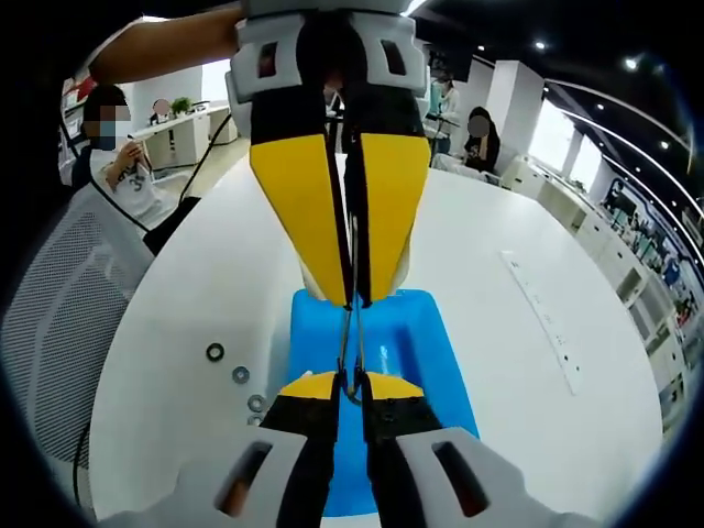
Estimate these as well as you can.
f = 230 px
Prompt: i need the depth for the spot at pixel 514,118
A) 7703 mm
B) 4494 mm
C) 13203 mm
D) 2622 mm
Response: D

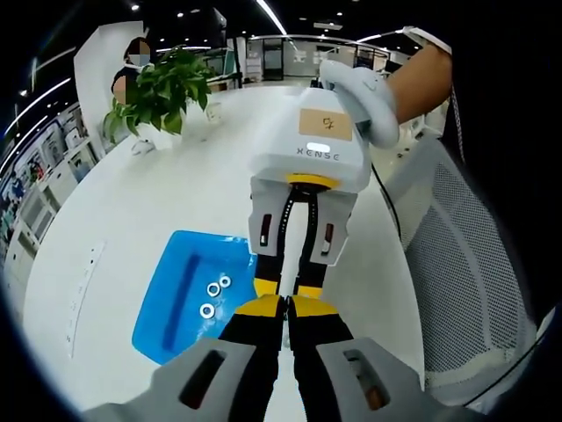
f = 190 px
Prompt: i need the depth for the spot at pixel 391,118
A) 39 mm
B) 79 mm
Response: B

